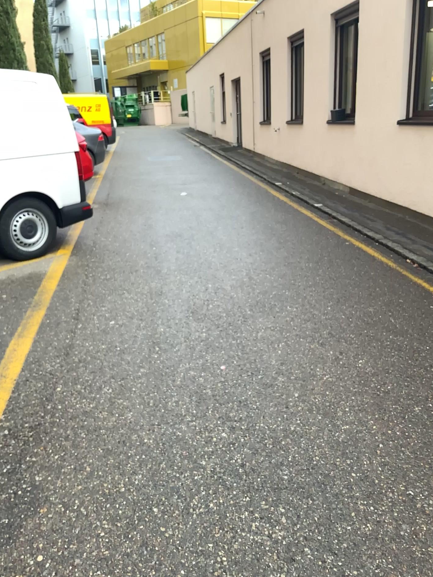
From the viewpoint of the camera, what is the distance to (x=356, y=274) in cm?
470

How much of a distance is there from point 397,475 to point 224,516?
776 mm

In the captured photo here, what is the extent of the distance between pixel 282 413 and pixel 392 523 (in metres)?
0.80

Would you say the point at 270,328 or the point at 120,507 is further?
the point at 270,328

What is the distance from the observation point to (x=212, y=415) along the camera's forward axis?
257 centimetres

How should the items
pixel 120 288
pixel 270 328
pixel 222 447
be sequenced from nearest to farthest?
pixel 222 447 < pixel 270 328 < pixel 120 288

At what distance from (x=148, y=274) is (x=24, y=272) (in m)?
1.21

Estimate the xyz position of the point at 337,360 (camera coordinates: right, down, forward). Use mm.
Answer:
(762, 453, 3126)

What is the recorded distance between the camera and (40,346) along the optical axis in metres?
3.35

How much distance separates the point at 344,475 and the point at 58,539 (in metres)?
1.18

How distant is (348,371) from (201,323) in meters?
1.15

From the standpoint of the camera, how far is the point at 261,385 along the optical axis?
2844 millimetres

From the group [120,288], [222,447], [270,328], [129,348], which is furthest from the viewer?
[120,288]

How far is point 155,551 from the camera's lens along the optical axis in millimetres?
1800

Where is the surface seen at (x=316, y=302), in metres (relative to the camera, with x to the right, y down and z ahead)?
(0.82, 0.12, 4.04)

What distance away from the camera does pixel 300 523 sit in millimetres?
1909

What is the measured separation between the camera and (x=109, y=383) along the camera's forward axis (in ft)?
9.45

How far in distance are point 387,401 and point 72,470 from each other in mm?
1649

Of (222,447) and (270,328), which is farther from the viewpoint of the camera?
(270,328)

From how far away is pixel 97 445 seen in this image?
2.34 meters

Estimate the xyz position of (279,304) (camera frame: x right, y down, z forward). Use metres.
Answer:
(0.51, 0.13, 3.98)

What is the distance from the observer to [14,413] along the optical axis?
2596 millimetres

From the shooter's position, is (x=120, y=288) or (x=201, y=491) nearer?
(x=201, y=491)
